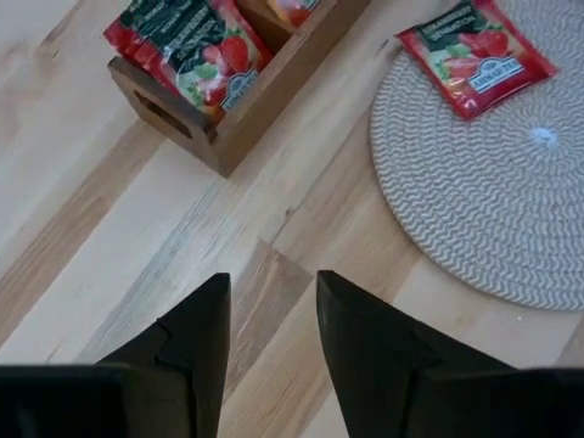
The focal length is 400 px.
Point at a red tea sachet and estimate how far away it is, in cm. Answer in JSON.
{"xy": [478, 60], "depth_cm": 24.0}
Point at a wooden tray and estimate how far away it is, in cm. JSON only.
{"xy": [219, 144], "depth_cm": 21.2}
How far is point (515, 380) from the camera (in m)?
0.039
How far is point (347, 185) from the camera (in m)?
0.245
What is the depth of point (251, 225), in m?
0.246
